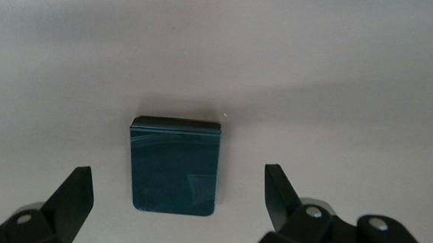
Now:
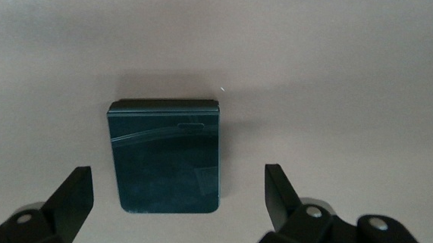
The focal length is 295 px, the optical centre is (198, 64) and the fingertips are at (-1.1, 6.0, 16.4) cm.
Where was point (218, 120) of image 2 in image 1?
[219, 140]
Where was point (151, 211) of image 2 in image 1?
[157, 210]
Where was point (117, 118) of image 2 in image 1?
[137, 132]
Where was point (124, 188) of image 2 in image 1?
[137, 189]
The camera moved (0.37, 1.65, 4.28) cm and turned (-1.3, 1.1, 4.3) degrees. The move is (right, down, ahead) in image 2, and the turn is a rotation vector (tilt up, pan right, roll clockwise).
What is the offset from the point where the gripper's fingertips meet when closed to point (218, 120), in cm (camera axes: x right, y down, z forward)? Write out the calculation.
Same point in image 1: (219, 140)
Lens distortion: small, but the shift is too small to rely on once the turn is undone
Depth by eye: about 18.3 cm
Right of the camera = (x - centre x) * depth / focal length = (218 - 198) * 18.3 / 295 = 1.2 cm
Down from the camera = (y - centre y) * depth / focal length = (120 - 64) * 18.3 / 295 = 3.5 cm
Offset = (right, down, depth) - fingertips = (1.2, 3.5, 18.3) - (-1.1, 6.0, 16.4) = (2.3, -2.5, 1.9) cm
Between the fingers? no
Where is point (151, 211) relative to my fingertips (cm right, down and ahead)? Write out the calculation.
Same point in image 1: (157, 210)
Lens distortion: small, but the shift is too small to rely on once the turn is undone
Depth by eye: about 20.6 cm
Right of the camera = (x - centre x) * depth / focal length = (151 - 198) * 20.6 / 295 = -3.3 cm
Down from the camera = (y - centre y) * depth / focal length = (211 - 64) * 20.6 / 295 = 10.3 cm
Offset = (right, down, depth) - fingertips = (-3.3, 10.3, 20.6) - (-1.1, 6.0, 16.4) = (-2.2, 4.3, 4.2) cm
Between the fingers? no
